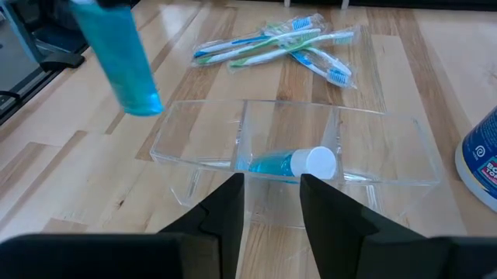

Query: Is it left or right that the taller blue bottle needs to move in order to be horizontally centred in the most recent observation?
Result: right
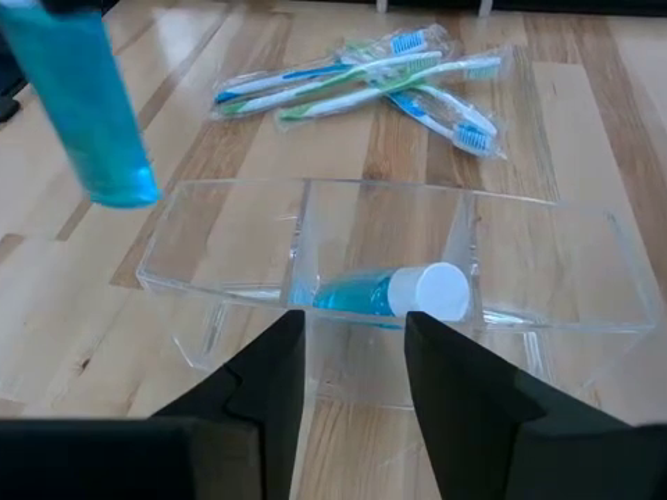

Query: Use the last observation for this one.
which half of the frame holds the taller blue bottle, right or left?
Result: left
